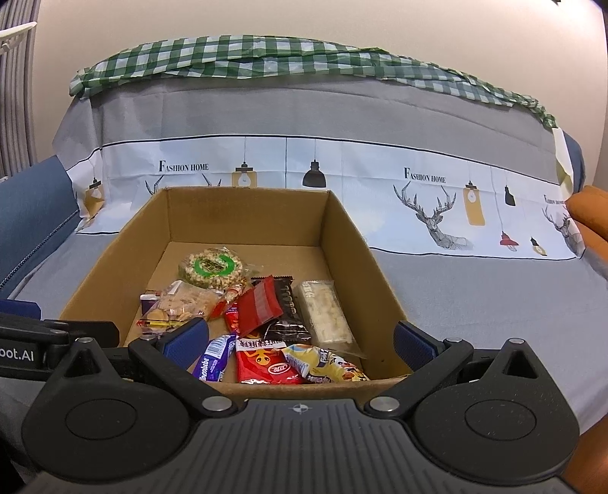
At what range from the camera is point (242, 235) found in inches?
18.56

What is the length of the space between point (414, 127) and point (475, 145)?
21.7 centimetres

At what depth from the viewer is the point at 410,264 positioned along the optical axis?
521 mm

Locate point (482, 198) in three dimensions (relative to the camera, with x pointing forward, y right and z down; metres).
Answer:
(0.684, 0.519, -0.162)

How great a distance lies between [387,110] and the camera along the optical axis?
64.2 centimetres

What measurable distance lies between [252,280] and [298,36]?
0.720 m

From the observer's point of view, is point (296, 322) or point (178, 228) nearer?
point (296, 322)

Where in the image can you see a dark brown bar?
[291, 312]

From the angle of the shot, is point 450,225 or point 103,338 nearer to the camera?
point 103,338

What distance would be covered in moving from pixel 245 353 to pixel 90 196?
1.927ft

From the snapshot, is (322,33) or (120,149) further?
(322,33)

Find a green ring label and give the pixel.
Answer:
(211, 268)

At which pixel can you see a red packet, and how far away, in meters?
(260, 310), 0.296 meters

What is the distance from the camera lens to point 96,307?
22.4 cm

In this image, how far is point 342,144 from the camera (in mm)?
652

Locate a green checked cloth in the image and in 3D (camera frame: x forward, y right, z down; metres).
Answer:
[266,57], at (0.566, -0.084, -0.479)

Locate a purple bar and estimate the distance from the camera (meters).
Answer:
(215,359), 0.251 meters

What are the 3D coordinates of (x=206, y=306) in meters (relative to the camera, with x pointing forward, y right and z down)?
(0.293, -0.102, 0.055)

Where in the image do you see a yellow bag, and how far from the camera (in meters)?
(323,365), 0.236 meters

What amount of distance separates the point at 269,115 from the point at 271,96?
0.050 m

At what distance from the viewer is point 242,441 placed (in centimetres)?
4.4

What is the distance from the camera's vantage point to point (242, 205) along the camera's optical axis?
1.451 feet

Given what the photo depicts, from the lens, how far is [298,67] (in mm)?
579
